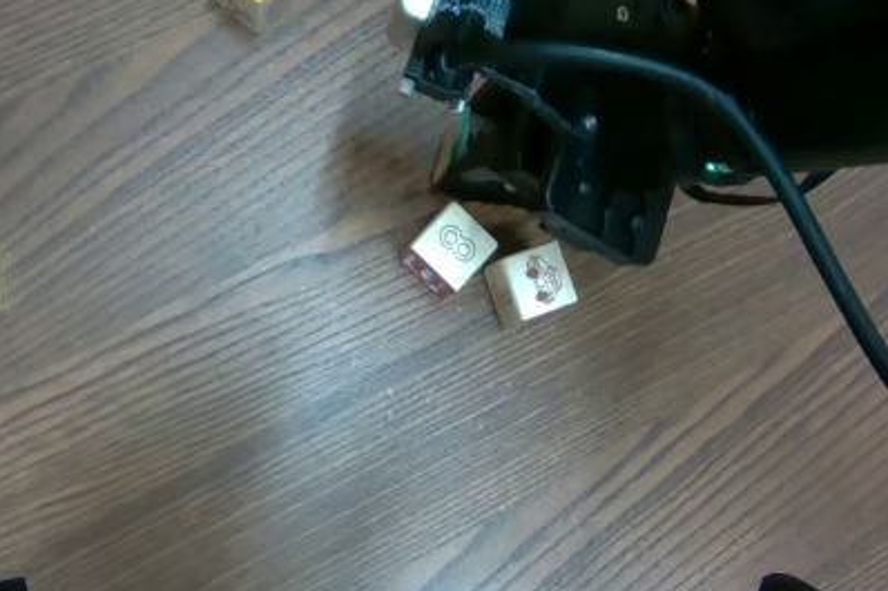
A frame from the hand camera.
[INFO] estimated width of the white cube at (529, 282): 3.7 cm
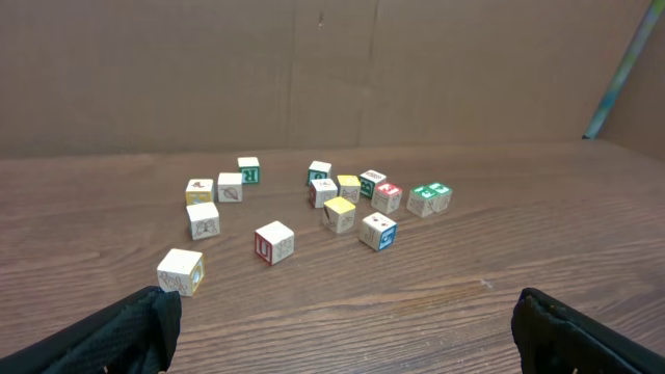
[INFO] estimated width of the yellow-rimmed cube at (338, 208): 3.9 cm
